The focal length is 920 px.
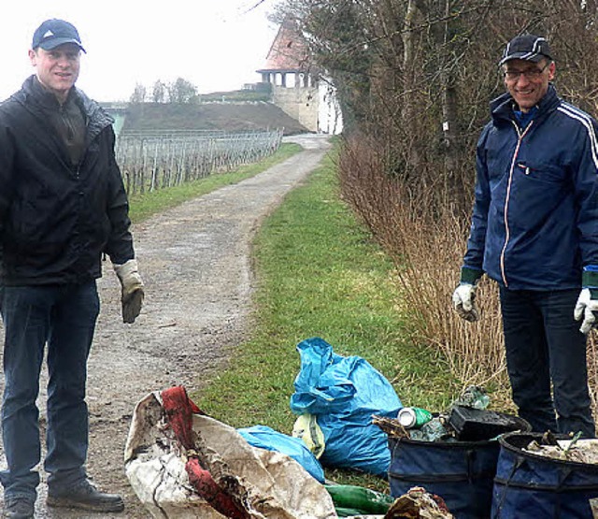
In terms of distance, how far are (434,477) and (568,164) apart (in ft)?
4.77

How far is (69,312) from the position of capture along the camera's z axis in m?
4.21

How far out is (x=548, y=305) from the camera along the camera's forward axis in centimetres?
404

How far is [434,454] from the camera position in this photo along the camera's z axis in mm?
3828

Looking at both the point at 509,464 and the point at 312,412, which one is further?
the point at 312,412

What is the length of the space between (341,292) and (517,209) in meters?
6.55

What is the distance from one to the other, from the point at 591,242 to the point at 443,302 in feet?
10.5

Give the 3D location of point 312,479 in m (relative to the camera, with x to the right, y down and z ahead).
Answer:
(0.06, 0.91, 3.80)

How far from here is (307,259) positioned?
13.4 meters

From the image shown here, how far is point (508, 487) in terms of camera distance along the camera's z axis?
3.44 m

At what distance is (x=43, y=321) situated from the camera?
13.5 feet

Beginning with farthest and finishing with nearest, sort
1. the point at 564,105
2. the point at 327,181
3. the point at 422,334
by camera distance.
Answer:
1. the point at 327,181
2. the point at 422,334
3. the point at 564,105

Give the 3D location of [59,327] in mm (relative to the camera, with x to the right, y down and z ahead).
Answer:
(-1112, 316, 4246)

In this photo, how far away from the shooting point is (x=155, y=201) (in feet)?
77.4

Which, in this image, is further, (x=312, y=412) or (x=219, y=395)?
(x=219, y=395)

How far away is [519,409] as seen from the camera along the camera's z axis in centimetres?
439

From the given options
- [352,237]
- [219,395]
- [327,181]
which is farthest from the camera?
[327,181]

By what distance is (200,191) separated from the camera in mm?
27844

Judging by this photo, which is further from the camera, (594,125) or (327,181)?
(327,181)

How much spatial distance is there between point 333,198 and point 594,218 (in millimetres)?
20460

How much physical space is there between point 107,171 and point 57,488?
153 cm

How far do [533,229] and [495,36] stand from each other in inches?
313

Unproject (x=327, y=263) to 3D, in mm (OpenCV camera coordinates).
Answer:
(409, 54, 13133)
